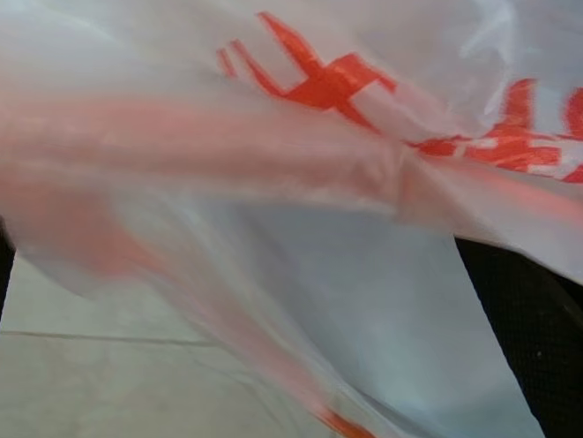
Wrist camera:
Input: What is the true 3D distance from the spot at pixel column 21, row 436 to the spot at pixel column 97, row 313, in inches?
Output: approx. 5.0 in
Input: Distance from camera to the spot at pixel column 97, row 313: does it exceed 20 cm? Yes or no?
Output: yes
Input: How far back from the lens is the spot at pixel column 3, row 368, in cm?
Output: approx. 42.5 cm
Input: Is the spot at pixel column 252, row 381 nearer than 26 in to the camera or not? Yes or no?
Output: yes
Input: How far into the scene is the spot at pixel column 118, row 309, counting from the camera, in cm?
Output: approx. 43.3 cm
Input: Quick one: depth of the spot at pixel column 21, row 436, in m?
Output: approx. 0.438 m
